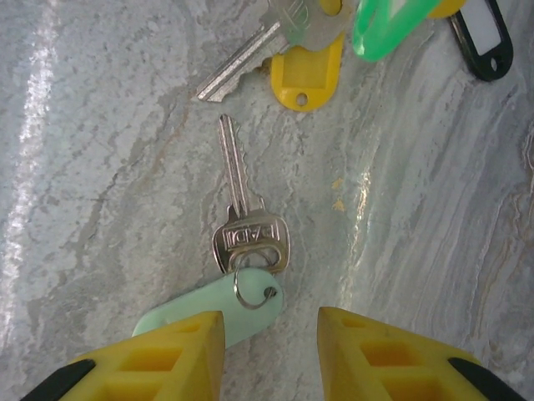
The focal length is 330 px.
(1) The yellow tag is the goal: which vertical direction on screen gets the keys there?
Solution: Up.
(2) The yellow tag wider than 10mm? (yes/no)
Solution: Yes.
